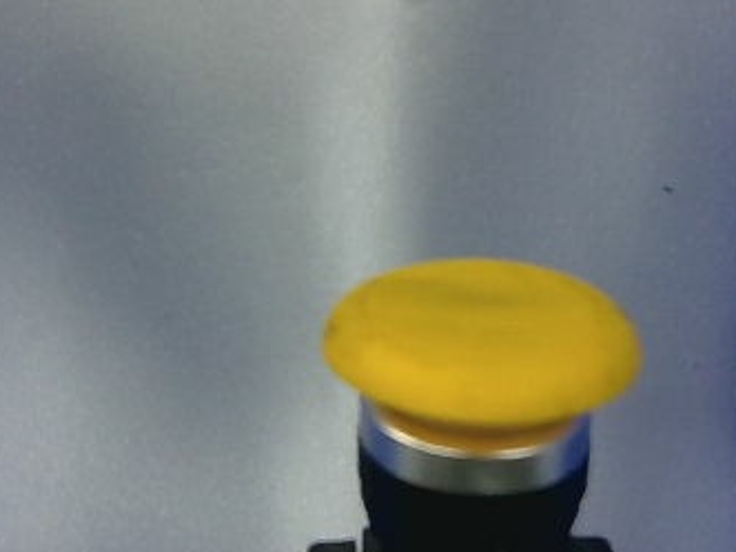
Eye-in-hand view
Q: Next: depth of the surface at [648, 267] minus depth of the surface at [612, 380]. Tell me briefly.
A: 0.089 m.
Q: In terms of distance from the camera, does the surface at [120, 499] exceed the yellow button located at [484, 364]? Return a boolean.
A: true
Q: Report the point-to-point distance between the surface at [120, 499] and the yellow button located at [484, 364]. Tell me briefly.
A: It comes to 0.139 m.
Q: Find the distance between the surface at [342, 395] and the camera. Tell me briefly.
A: I'd say 0.231 m.
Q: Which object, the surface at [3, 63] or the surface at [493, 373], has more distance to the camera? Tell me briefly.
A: The farther one is the surface at [3, 63].
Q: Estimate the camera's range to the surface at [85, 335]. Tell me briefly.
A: Approximately 0.227 m.
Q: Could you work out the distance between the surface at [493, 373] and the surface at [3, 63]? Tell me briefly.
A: 0.133 m
